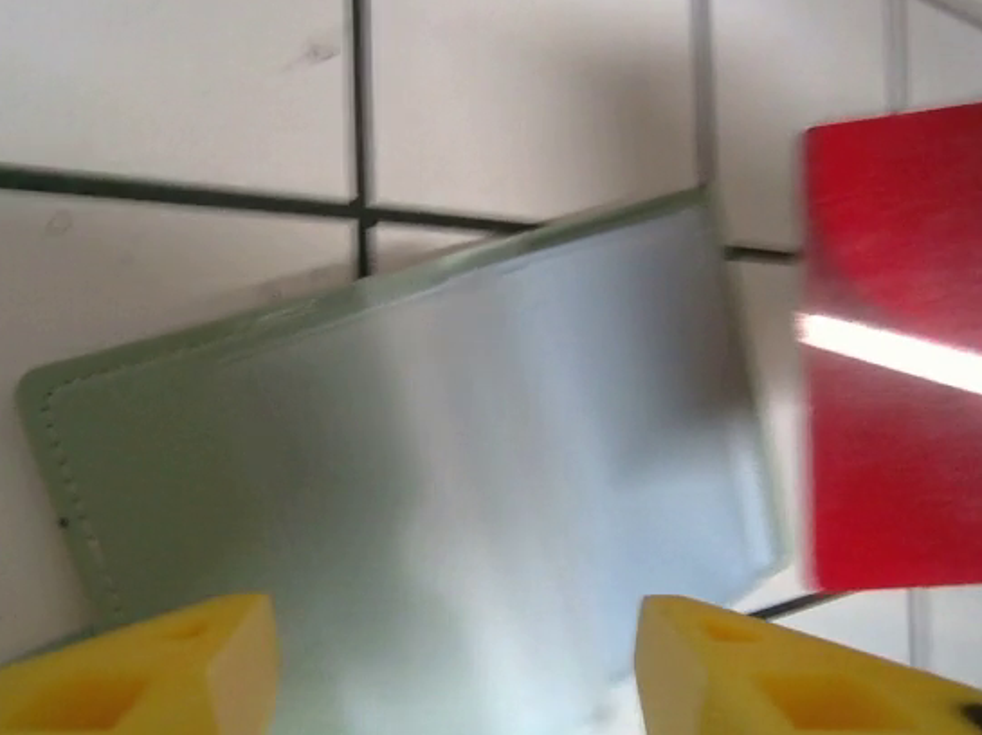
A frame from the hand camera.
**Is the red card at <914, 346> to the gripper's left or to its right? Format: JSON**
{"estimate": "right"}

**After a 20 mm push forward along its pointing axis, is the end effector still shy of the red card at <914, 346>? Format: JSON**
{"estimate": true}

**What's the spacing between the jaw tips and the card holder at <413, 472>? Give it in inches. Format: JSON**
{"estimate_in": 1.6}

